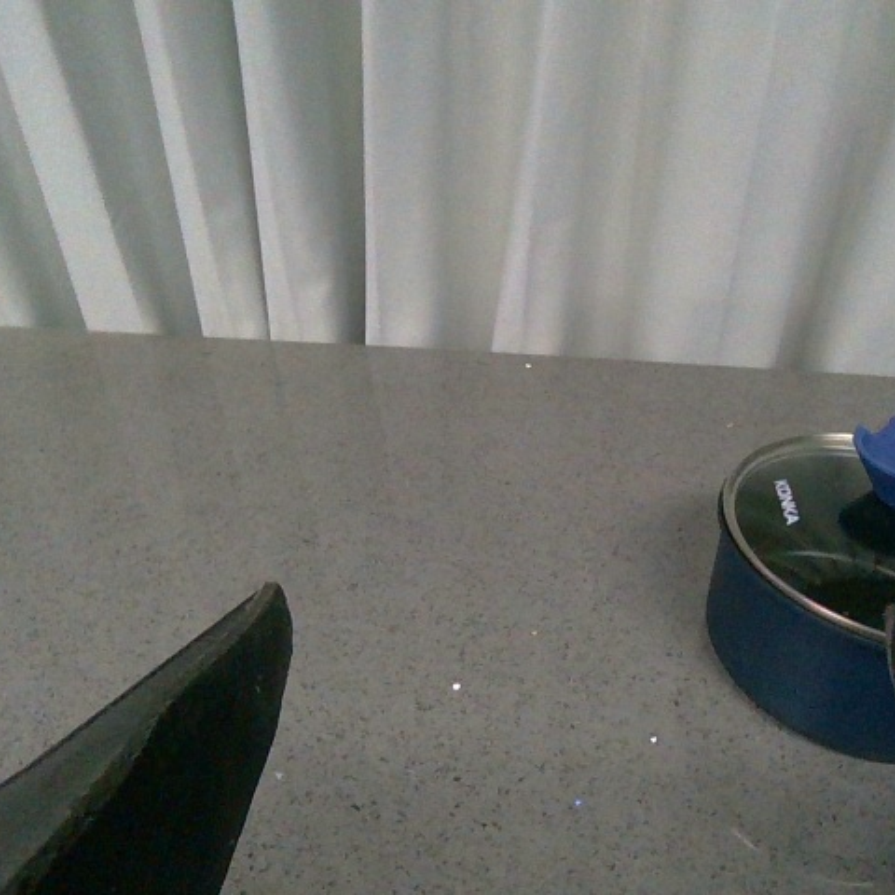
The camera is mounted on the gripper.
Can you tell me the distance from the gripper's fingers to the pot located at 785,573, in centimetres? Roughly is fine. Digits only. 27
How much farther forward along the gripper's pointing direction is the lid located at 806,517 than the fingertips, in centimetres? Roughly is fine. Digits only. 23
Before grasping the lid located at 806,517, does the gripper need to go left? no
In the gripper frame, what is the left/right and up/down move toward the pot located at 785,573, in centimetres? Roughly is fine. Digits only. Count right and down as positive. 12, 15
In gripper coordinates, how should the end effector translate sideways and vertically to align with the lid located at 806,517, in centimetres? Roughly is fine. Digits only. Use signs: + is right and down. 14, 14
